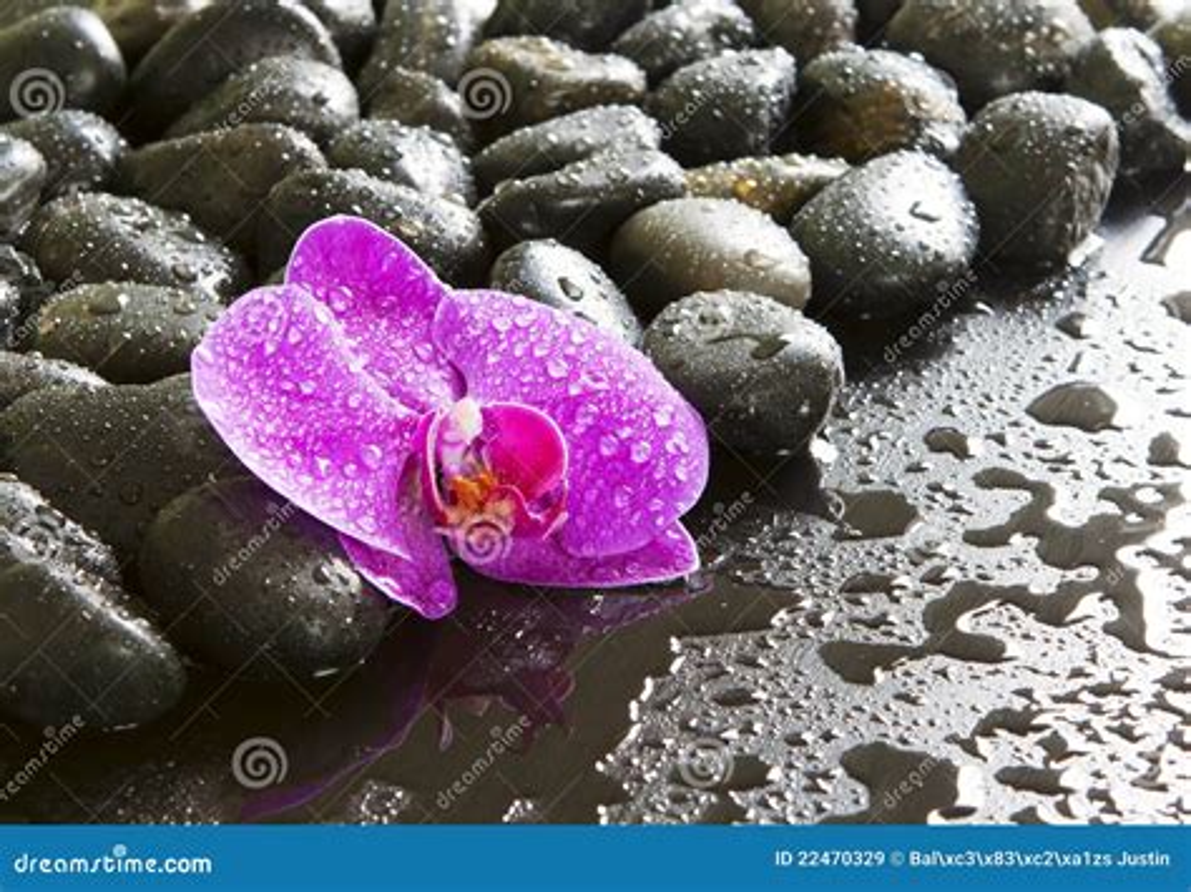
Estimate the real-world distance between the flower center @ (493,471) and the pink petal with water droplets @ (589,413). Use millimetres.
Roughly 20 millimetres in a straight line.
Is the width of the flower center above 12 millimetres? (Y/N)
Y
How far off is the purple orchid flower from whoever took this picture in millimetres?
Depth: 528 millimetres.
What is the longest measurement of the black stone @ (257,584) in millimetres?
39 millimetres.
how long is the purple orchid flower
Use millimetres.
That's around 86 millimetres.
What's your best estimate of how long the pink petal with water droplets @ (589,413) is in millimetres?
My estimate is 50 millimetres.
Depth of the black stone @ (257,584) from the viewer in millimetres?
It's roughly 504 millimetres from the lens.
